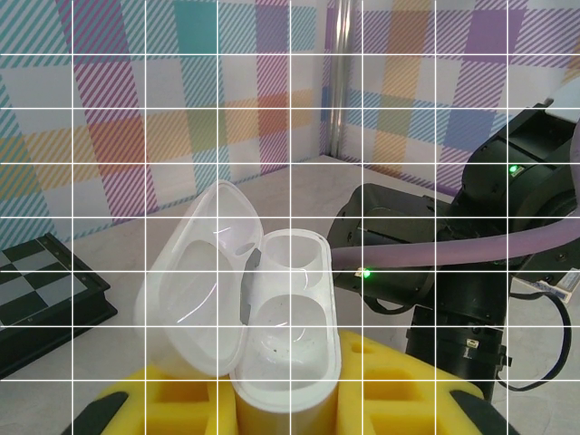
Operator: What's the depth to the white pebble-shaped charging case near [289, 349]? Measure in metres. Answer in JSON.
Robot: {"answer_m": 0.072}
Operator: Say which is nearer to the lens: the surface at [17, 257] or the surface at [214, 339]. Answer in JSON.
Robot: {"answer": "surface at [214, 339]"}
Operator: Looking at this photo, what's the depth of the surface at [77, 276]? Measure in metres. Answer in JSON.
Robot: {"answer_m": 0.421}
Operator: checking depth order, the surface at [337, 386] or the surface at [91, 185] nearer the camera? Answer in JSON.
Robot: {"answer": "surface at [337, 386]"}
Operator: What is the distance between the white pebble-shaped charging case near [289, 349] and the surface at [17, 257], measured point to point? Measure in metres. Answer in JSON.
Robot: {"answer_m": 0.516}
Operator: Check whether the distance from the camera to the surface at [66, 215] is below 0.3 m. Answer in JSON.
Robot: {"answer": false}
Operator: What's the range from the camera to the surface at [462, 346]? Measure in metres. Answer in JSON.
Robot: {"answer_m": 0.220}
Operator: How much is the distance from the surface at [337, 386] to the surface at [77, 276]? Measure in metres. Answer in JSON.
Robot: {"answer_m": 0.442}
